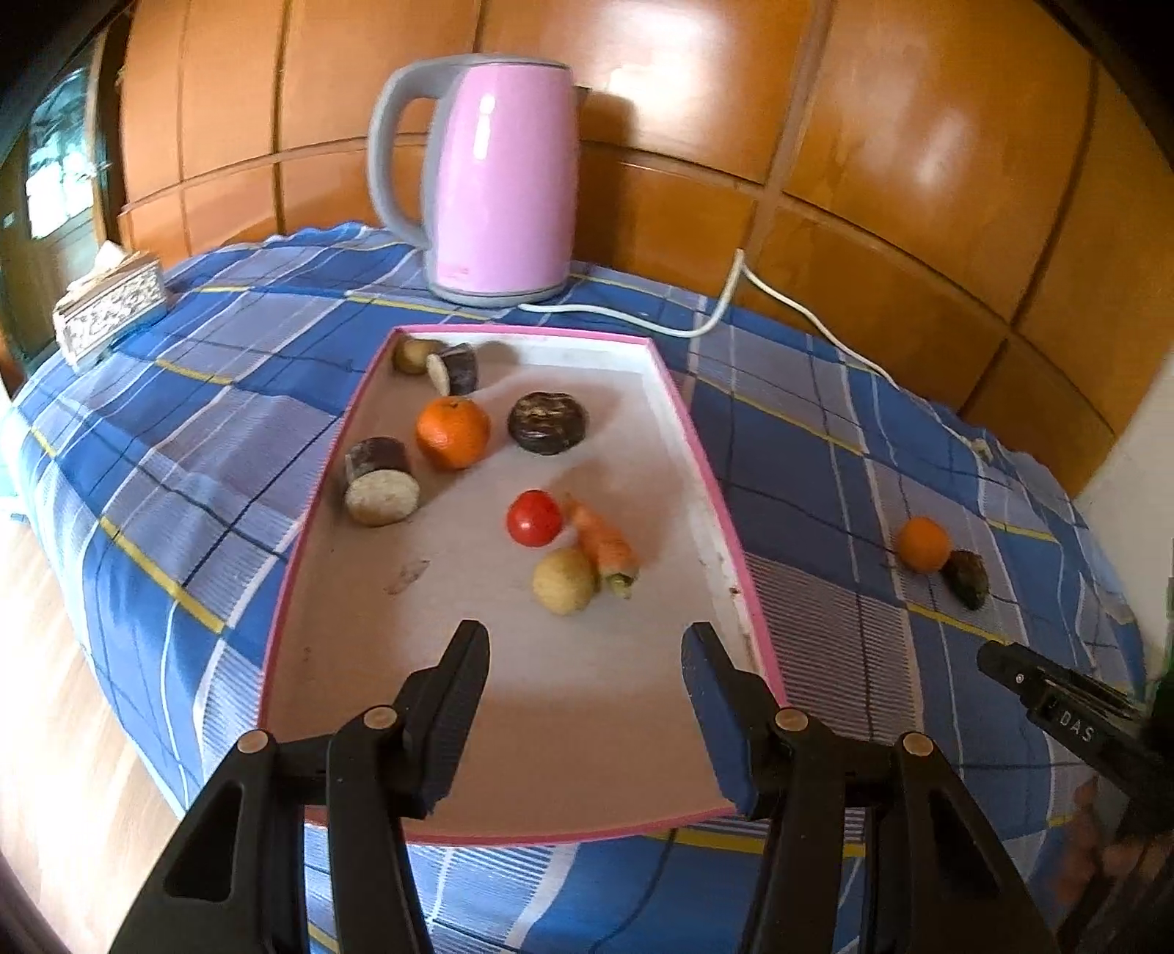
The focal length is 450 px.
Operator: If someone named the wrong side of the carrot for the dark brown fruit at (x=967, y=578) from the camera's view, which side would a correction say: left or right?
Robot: right
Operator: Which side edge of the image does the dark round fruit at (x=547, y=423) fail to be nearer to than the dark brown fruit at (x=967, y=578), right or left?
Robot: right
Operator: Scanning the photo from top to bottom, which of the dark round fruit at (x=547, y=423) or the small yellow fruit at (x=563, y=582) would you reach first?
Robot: the dark round fruit
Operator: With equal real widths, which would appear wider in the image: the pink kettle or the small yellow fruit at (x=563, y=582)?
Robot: the small yellow fruit
